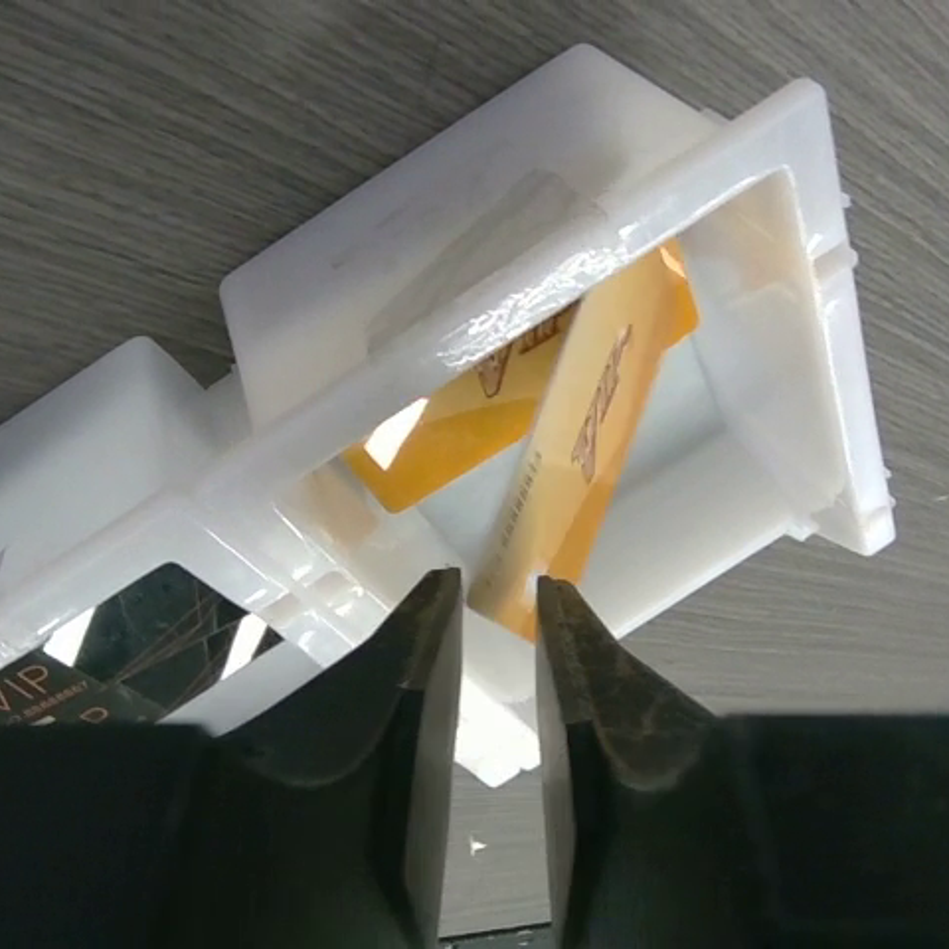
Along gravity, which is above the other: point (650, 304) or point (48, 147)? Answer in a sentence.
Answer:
Point (650, 304) is higher.
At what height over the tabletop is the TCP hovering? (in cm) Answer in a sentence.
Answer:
The drop is 9.9 cm.
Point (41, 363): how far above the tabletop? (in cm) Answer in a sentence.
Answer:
It's 0.0 cm up.
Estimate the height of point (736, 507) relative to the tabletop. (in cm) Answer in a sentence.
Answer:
It's 3.3 cm up.
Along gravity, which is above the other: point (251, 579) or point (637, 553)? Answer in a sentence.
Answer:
It's point (251, 579).
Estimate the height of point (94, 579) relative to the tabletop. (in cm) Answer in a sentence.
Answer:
It's 7.8 cm up.
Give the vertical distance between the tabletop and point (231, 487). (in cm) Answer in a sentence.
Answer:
It's 7.9 cm up.
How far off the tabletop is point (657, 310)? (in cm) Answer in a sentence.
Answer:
Its height is 4.4 cm.
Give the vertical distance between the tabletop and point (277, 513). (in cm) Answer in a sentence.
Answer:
Its height is 7.9 cm.
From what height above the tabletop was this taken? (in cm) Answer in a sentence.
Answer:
It's 19.1 cm up.
